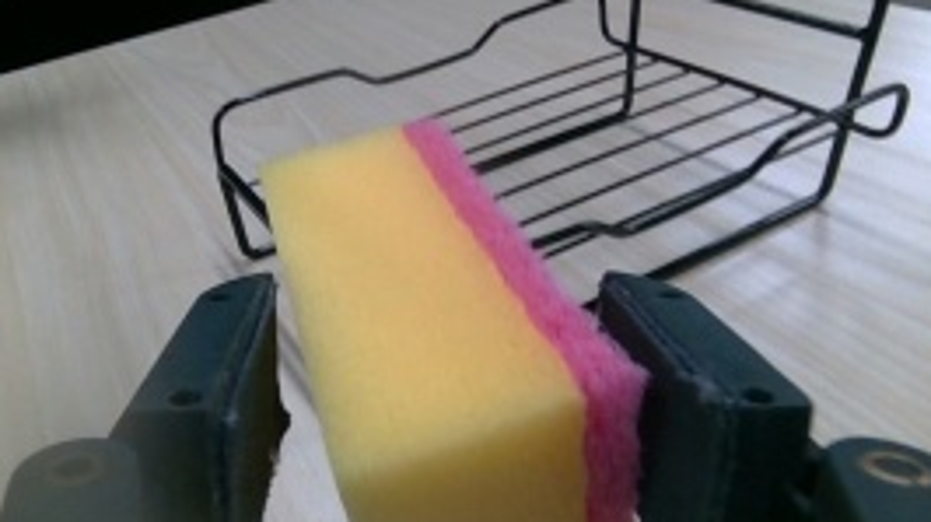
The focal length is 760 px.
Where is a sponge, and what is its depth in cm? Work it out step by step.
Pixel: (474, 383)
Edge pixels: (329, 464), (646, 375)
Size in pixels = √((646 − 329)² + (464 − 375)²) = 329 px
Actual size ≈ 3.1 cm
Distance = focal length × actual size / size in pixels = 760 × 3.1 / 329 = 7.2 cm
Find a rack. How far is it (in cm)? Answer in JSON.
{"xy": [617, 138], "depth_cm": 34.0}
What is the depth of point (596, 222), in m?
0.276
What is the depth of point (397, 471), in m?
0.073
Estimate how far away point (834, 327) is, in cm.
23.0
